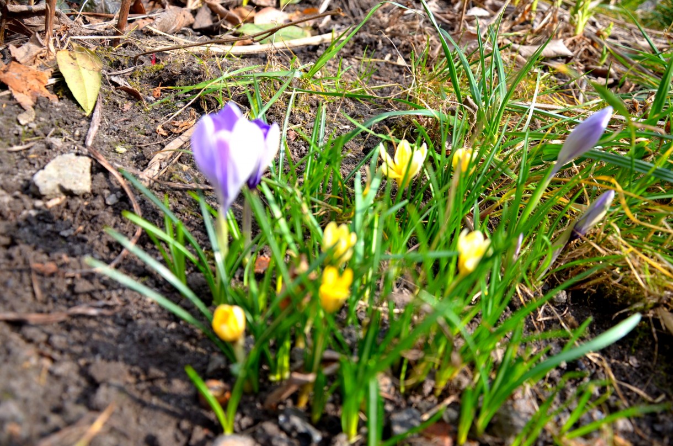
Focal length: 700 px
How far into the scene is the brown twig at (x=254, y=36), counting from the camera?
49.2 centimeters.
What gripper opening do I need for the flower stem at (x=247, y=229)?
0.5 centimeters.
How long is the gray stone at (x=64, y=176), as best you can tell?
3.2 centimeters.
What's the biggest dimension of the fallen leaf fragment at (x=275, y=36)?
6.1 centimeters.
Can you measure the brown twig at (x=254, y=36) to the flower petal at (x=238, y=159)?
20.9 centimeters.
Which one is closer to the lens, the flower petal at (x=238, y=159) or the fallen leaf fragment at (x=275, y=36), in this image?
The flower petal.
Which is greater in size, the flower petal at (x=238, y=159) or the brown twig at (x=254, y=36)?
The brown twig.
